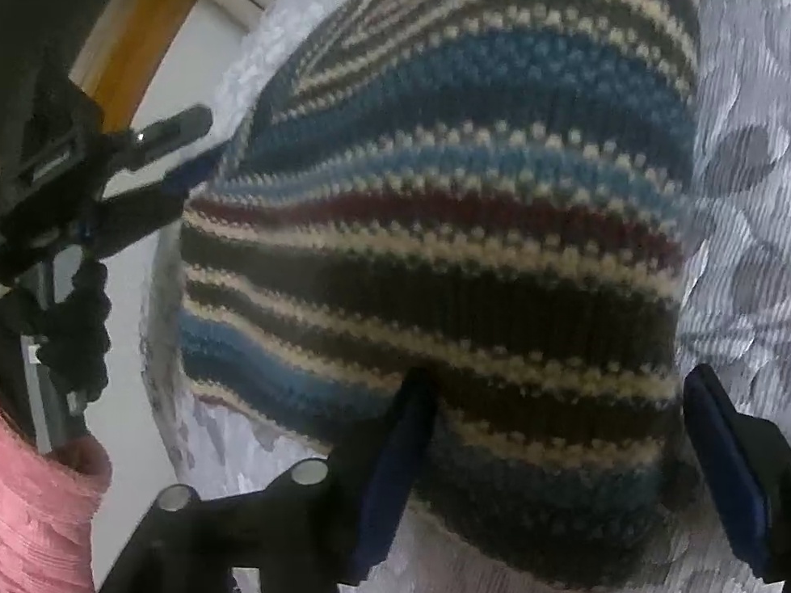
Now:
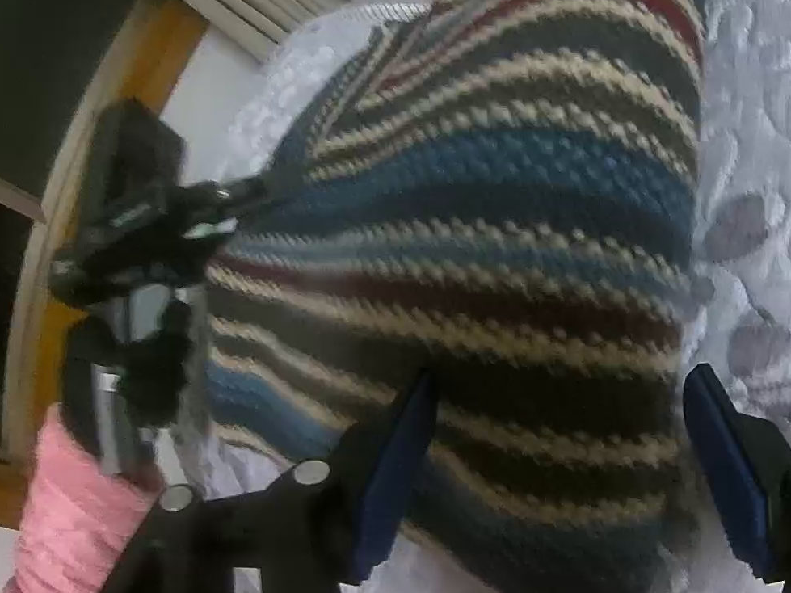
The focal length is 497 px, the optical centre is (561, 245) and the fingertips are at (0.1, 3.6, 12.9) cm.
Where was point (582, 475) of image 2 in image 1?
[574, 408]
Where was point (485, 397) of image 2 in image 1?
[466, 318]
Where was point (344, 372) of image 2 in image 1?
[318, 306]
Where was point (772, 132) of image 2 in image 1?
[774, 66]
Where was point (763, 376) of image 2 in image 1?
[770, 313]
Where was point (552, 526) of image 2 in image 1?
[540, 468]
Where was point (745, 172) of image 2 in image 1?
[747, 105]
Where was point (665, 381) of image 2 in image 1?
[667, 307]
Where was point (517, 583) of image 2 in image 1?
[502, 540]
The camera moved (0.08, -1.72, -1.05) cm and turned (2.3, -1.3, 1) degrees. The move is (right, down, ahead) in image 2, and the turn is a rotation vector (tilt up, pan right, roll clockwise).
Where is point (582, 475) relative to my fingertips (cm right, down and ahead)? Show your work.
Match in image 1: (574, 408)
Lens distortion: too large to triangulate
Depth ≈ 11.9 cm
Right of the camera ≈ 0.5 cm
Down from the camera ≈ 6.0 cm
Offset = (right, down, depth) - fingertips = (0.5, 6.0, 11.9) - (0.1, 3.6, 12.9) = (0.4, 2.4, -1.0) cm
If I closed now, would that point be between the fingertips? no
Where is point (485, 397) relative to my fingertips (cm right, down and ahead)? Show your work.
Match in image 1: (466, 318)
Lens distortion: too large to triangulate
Depth ≈ 12.6 cm
Right of the camera ≈ -2.0 cm
Down from the camera ≈ 4.0 cm
Offset = (right, down, depth) - fingertips = (-2.0, 4.0, 12.6) - (0.1, 3.6, 12.9) = (-2.1, 0.4, -0.3) cm
If I closed now, would that point be between the fingertips? maybe
